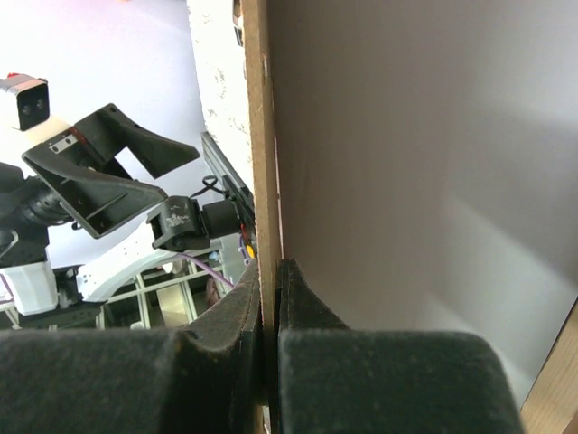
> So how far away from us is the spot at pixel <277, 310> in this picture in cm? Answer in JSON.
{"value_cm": 9.3}
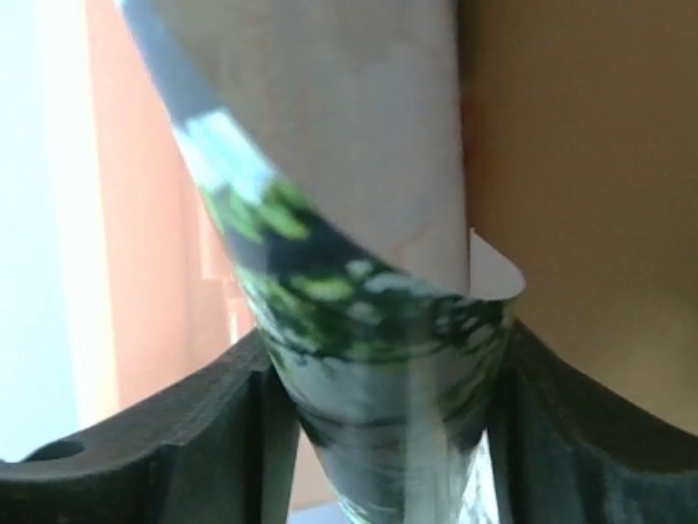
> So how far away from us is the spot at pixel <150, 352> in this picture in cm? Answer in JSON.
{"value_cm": 40.7}
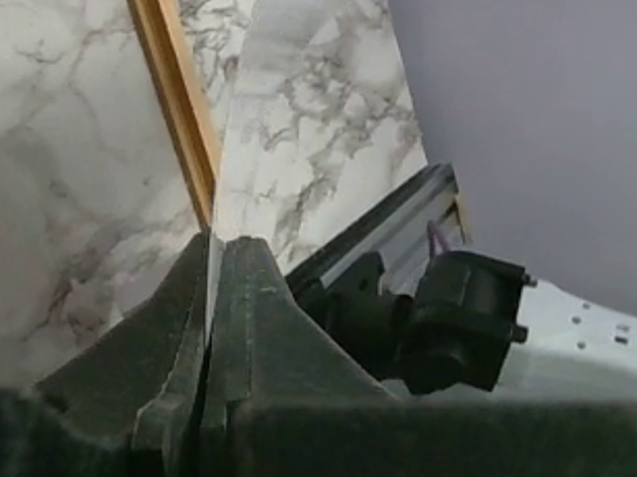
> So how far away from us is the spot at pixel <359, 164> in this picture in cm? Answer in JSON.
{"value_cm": 72.1}
